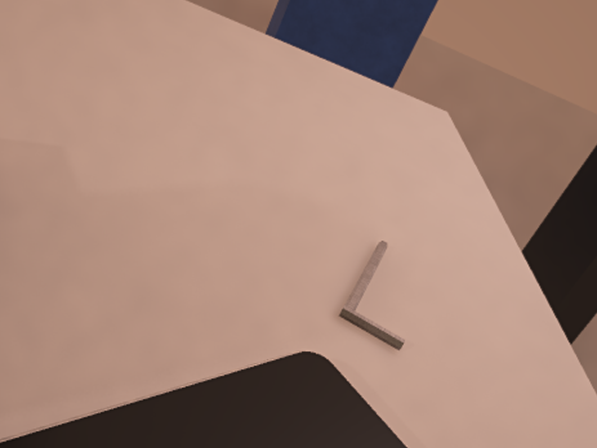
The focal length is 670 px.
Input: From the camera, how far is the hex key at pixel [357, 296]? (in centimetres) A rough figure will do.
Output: It's about 26 cm away.
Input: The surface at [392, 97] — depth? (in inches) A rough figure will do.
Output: Looks like 21 in.
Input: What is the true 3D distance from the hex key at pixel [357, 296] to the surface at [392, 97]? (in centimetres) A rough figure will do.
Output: Estimated: 31 cm.
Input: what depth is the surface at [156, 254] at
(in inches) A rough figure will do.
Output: 9 in from the camera.
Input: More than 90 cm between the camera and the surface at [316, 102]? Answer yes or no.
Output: no
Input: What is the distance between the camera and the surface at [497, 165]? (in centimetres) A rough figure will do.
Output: About 277 cm.
